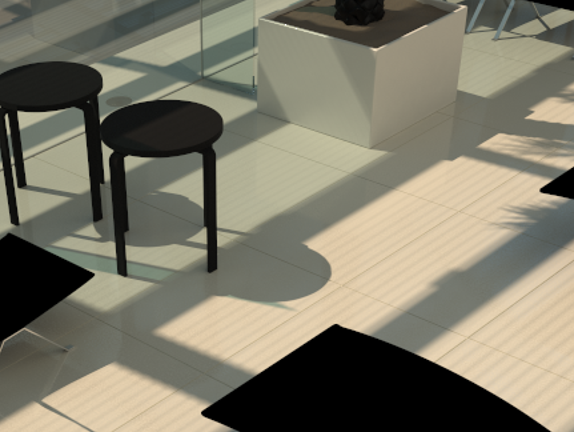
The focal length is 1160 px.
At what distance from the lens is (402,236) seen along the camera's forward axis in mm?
7244

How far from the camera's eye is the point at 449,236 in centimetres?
725

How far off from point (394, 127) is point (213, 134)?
2168mm

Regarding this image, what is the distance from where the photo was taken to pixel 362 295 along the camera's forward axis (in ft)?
21.8

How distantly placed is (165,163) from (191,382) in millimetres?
2542

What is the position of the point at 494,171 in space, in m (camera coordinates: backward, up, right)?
(-8.01, 0.25, 1.31)

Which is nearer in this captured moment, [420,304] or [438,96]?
[420,304]

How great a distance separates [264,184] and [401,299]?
5.24 ft

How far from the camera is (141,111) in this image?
6892mm

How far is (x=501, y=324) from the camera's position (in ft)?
21.0

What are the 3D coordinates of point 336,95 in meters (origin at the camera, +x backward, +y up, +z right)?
(-8.35, 0.76, 0.31)

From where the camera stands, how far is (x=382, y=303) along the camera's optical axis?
658 cm

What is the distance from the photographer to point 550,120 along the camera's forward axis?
869cm

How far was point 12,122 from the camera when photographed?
7623mm

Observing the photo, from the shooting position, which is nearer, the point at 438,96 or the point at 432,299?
the point at 432,299

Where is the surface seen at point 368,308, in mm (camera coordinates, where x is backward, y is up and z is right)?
(-6528, -498, 444)

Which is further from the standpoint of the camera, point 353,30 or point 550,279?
point 353,30

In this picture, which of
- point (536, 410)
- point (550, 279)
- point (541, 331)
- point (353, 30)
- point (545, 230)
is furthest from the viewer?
point (353, 30)

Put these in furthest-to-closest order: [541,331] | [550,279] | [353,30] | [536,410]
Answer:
[353,30], [550,279], [541,331], [536,410]

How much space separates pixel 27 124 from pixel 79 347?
244cm

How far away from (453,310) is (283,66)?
270 cm

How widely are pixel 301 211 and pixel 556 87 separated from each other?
2.60 m

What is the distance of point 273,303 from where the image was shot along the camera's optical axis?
259 inches
